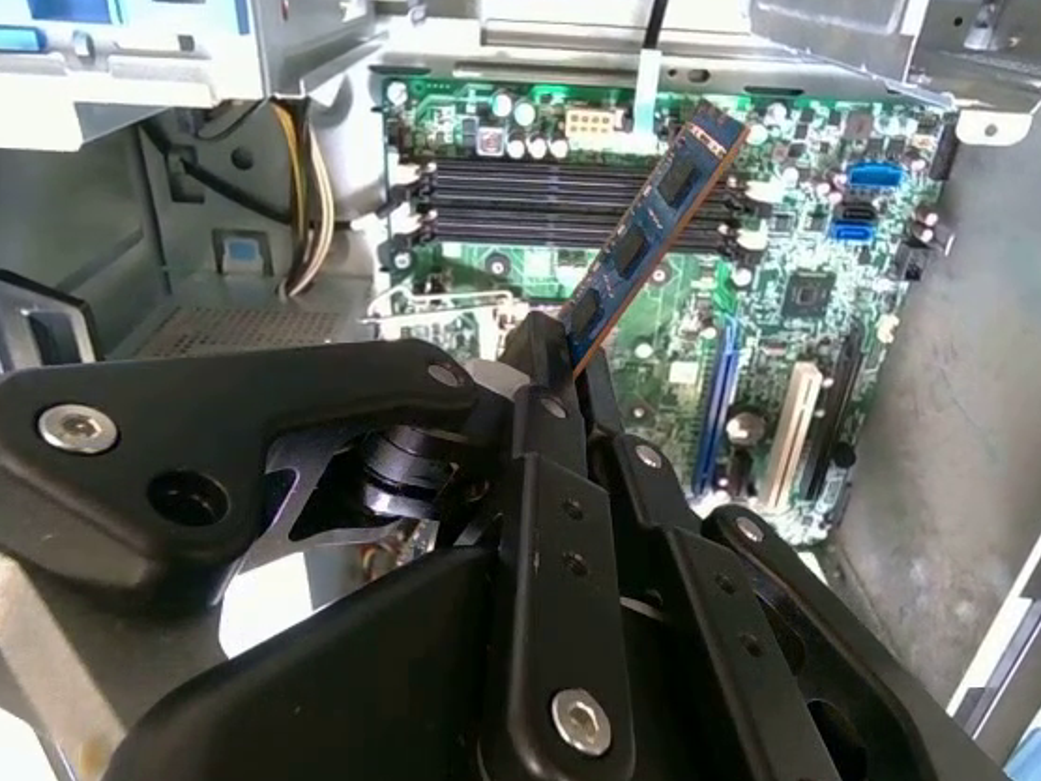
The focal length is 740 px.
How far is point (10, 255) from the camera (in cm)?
21.8
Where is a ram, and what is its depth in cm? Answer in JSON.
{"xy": [663, 214], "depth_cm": 13.6}
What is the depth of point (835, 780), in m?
0.068
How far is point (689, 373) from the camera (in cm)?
37.2
